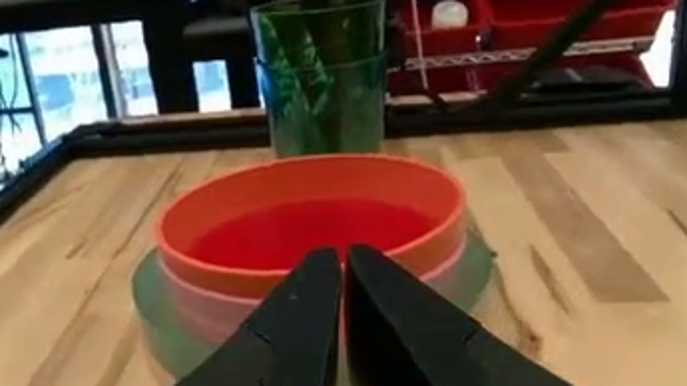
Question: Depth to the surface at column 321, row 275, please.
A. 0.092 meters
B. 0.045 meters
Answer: A. 0.092 meters

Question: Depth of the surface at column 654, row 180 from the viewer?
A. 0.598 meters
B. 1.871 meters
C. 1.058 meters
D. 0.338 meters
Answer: A. 0.598 meters

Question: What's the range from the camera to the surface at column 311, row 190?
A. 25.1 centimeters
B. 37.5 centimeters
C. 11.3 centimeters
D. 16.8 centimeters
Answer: B. 37.5 centimeters

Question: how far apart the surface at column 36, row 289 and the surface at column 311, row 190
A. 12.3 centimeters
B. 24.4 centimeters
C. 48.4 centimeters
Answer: B. 24.4 centimeters

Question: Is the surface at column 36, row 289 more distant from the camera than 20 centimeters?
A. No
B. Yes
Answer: B. Yes

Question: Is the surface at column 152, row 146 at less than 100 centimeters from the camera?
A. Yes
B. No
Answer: A. Yes

